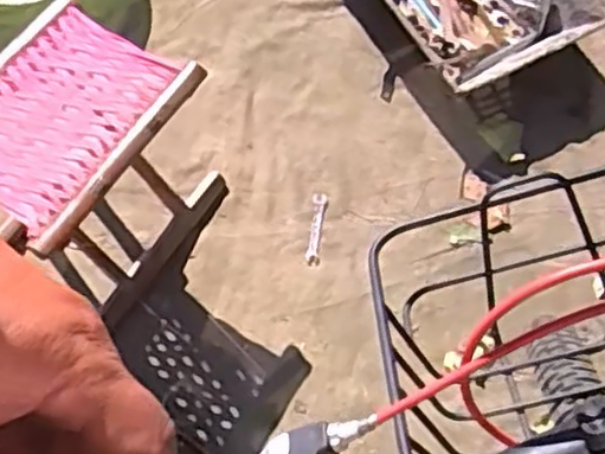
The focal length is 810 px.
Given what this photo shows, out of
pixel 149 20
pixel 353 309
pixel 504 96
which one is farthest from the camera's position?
pixel 149 20

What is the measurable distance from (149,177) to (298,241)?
25.3 centimetres

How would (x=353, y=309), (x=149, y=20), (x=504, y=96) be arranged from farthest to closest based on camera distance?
(x=149, y=20), (x=504, y=96), (x=353, y=309)

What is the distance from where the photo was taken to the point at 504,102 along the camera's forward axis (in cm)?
132.1

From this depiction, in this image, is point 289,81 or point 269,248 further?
point 289,81

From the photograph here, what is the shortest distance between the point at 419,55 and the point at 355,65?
112 millimetres

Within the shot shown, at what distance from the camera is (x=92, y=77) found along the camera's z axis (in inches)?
42.27

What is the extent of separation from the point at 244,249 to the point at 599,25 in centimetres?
66.1

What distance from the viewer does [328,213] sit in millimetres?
1277

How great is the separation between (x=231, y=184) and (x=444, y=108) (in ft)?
1.224

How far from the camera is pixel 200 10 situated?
147.8cm

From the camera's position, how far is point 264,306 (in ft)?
3.985

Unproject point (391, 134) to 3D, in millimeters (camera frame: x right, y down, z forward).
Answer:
(146, -152, 1327)

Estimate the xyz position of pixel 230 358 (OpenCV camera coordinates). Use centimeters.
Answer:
(-10.6, 19.3, 118.9)

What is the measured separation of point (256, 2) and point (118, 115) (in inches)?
20.90

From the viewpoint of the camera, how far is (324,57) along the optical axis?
1.418 m

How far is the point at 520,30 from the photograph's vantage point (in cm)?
135.8

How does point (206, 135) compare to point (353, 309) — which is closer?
point (353, 309)

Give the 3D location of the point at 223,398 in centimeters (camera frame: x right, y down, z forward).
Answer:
(-11.3, 24.5, 115.7)

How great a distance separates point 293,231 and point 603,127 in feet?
1.743

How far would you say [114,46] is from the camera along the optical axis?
3.583 ft

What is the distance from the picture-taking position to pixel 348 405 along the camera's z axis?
1136mm
